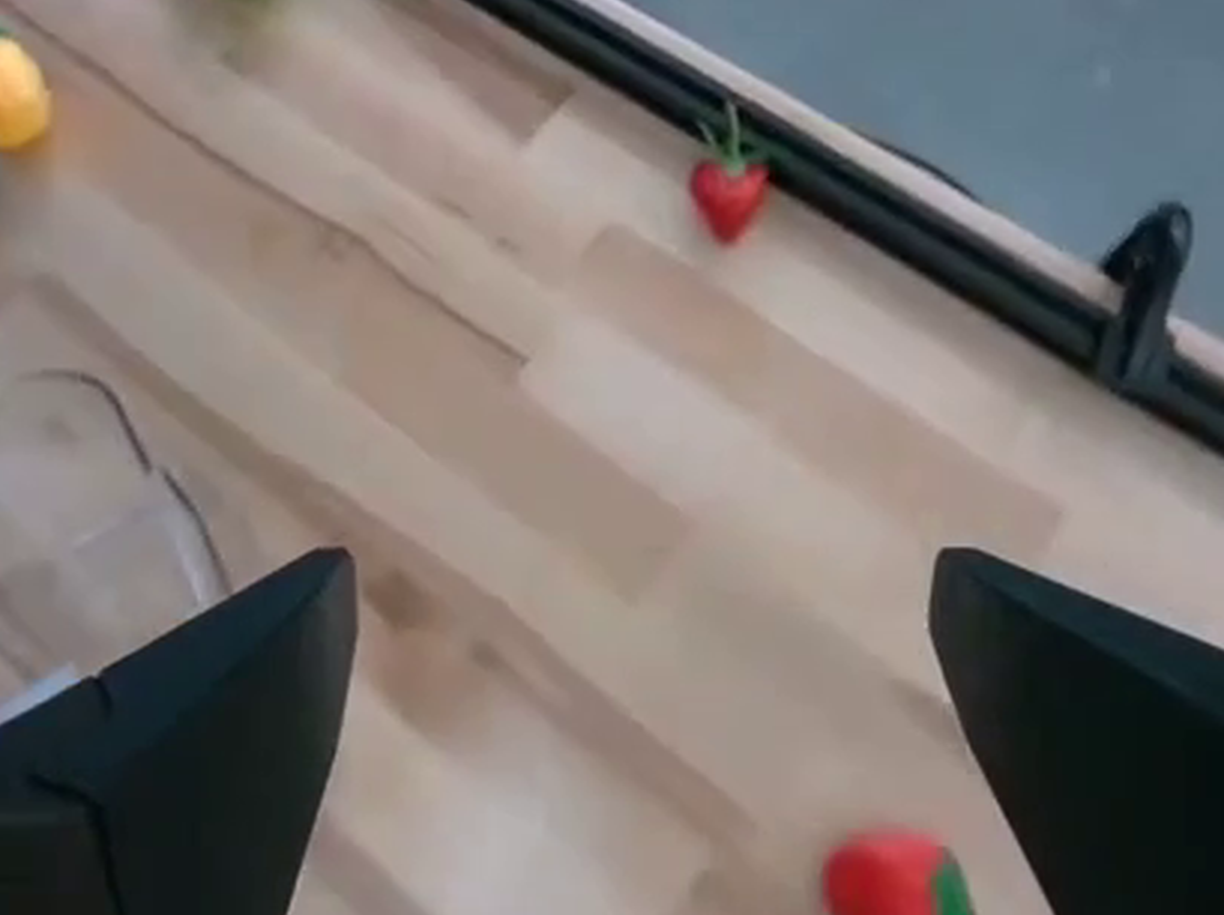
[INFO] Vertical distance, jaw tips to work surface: 10.8 inches.
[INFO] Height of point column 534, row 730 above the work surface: 0.0 inches.
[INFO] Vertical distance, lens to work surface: 15.1 inches.
